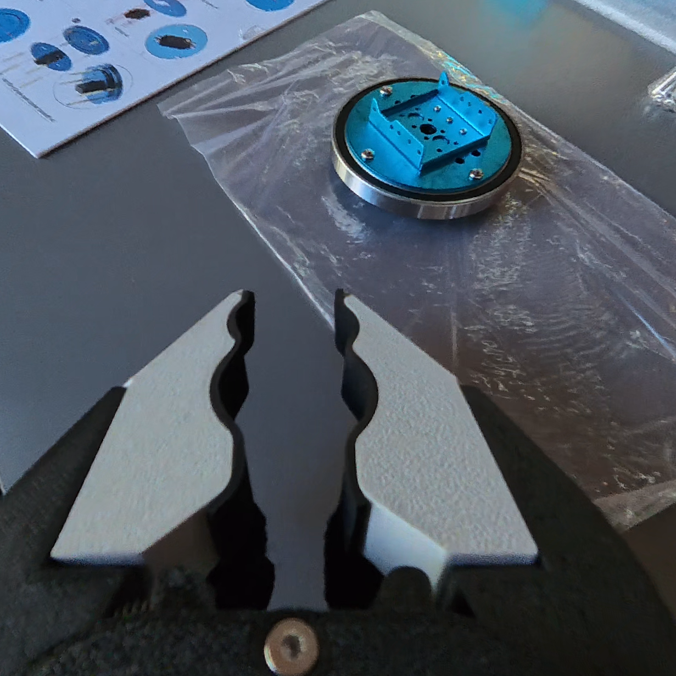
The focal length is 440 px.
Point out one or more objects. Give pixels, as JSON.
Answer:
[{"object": "clear plastic bag", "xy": [572, 329]}]

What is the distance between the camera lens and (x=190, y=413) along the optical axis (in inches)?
3.33

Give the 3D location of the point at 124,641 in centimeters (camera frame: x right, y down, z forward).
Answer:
(-2.5, 3.4, 4.8)

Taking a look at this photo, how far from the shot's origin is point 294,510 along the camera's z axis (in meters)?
0.153

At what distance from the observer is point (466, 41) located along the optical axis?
0.985 feet

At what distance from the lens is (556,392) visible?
183 millimetres

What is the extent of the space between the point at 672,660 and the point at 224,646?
0.052 m

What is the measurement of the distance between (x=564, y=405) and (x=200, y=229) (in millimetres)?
176

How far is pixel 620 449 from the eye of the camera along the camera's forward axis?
0.571 ft

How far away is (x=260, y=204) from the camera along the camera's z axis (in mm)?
219

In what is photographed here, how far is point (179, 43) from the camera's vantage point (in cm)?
28.0

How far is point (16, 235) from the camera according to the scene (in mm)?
198

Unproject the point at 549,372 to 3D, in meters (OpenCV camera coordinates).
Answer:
(0.083, 0.014, 0.187)
